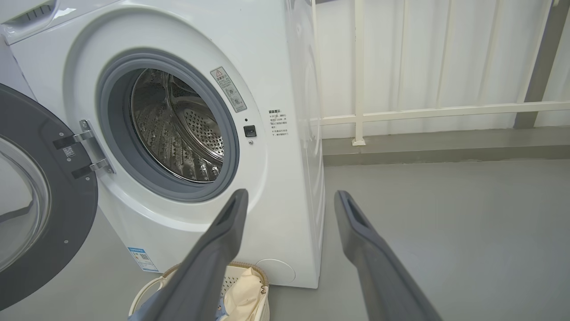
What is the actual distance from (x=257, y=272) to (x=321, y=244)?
0.752 feet

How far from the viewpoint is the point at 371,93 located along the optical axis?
1.080m

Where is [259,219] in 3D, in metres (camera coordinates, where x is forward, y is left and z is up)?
(0.472, 0.053, -0.128)

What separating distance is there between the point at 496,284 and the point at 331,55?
39.15 inches

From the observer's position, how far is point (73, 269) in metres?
0.767

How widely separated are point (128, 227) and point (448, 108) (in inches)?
53.18

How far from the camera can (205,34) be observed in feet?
1.073

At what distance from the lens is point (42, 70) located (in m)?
0.409

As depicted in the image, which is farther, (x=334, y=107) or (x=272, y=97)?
(x=334, y=107)

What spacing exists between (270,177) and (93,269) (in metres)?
0.820

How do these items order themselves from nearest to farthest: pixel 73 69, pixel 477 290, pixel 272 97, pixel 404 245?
pixel 272 97 → pixel 73 69 → pixel 477 290 → pixel 404 245

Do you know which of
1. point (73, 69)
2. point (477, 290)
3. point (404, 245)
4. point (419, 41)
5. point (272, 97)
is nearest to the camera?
point (272, 97)

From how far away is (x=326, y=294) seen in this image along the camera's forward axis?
21.86 inches

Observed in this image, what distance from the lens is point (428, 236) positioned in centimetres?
67.2

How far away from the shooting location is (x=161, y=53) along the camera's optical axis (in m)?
0.370

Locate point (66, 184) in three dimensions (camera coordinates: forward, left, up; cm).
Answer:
(44.4, 46.2, -5.1)

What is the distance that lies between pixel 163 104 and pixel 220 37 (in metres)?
0.507

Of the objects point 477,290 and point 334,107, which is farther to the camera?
point 334,107

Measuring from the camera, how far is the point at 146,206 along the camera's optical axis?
1.827 feet

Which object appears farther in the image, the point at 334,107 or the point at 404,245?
the point at 334,107

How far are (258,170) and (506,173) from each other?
109.7 cm

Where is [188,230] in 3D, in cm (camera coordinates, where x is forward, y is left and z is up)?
(54.1, 23.9, -17.5)

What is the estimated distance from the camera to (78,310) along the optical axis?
0.603 m
